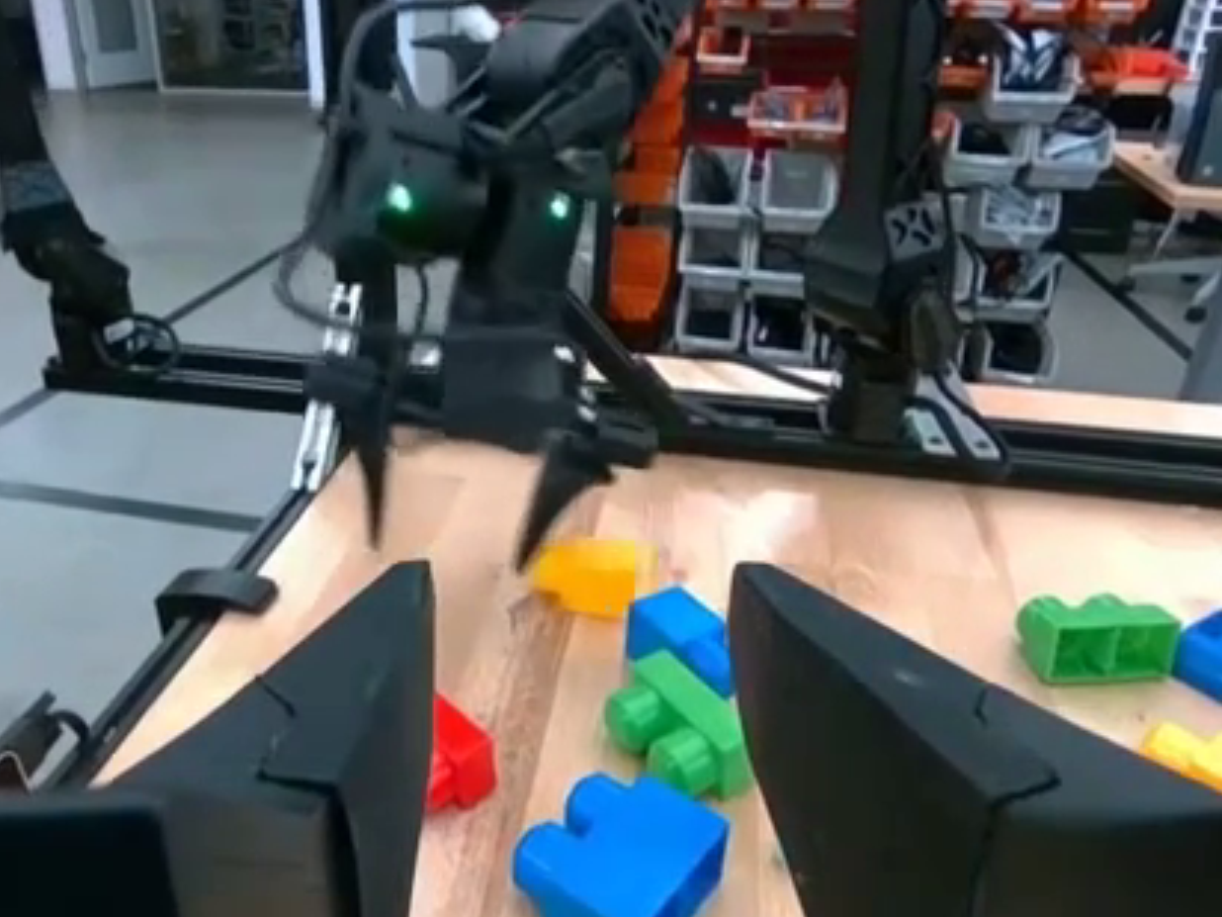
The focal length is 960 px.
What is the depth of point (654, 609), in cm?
46.7
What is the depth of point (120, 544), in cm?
201.8
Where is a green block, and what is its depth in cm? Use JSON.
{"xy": [1101, 642], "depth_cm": 46.1}
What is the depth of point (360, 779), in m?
0.068
